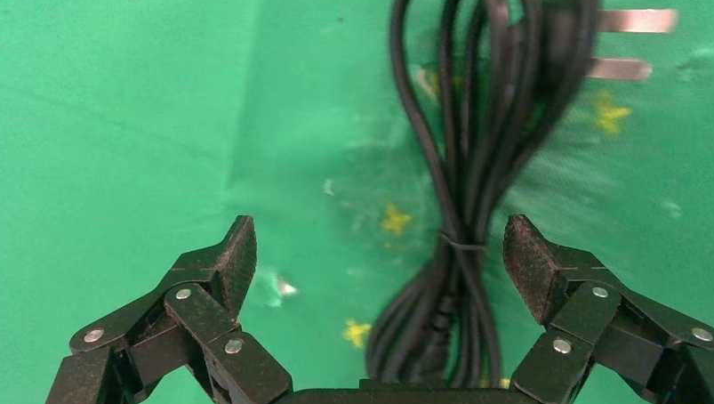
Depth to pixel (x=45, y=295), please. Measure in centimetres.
approx. 24 cm
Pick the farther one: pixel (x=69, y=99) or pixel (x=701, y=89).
pixel (x=69, y=99)
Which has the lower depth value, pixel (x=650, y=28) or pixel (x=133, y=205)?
pixel (x=650, y=28)
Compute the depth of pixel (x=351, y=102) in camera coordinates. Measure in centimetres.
approx. 19 cm
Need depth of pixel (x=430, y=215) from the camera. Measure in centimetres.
approx. 19 cm
